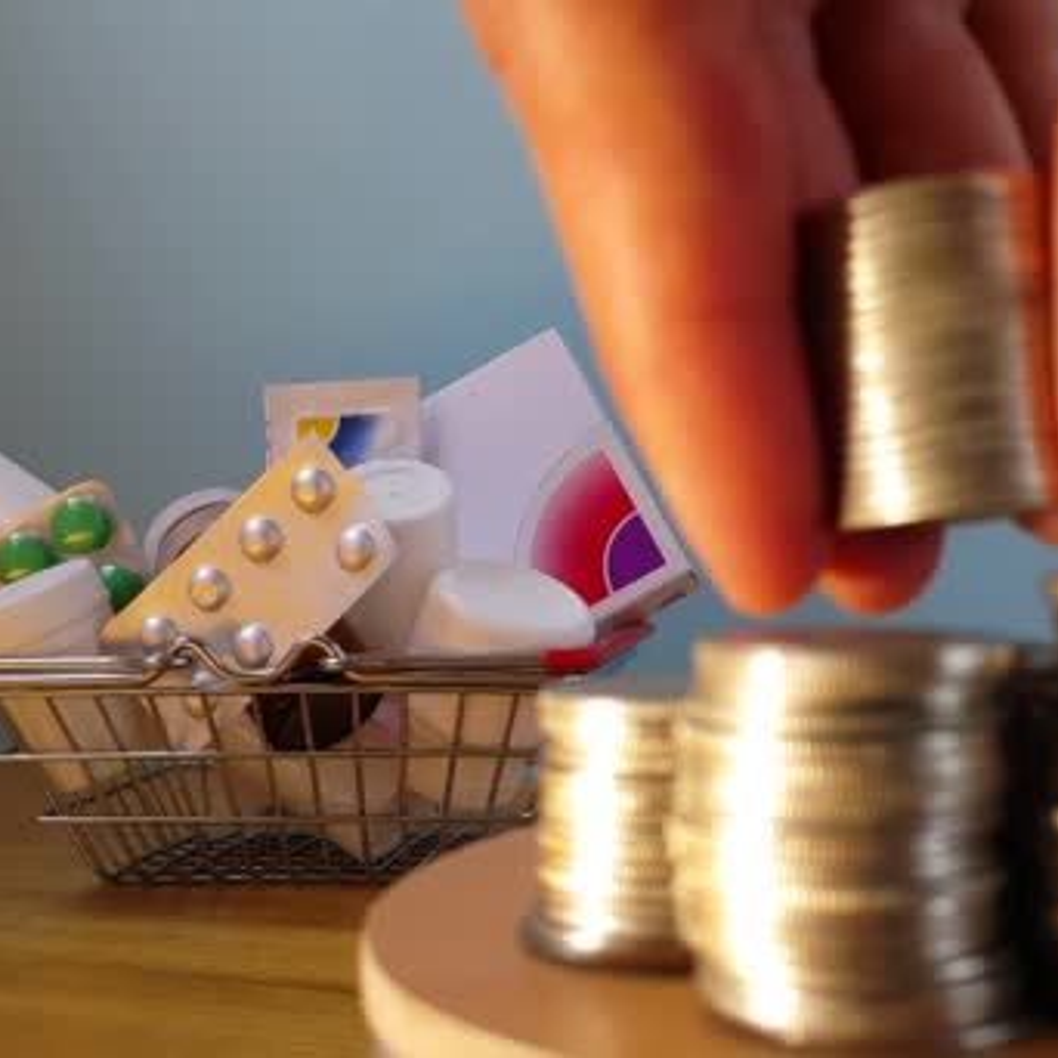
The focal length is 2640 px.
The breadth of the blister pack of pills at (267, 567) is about 30 mm.
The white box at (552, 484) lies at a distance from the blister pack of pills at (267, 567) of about 76 mm.
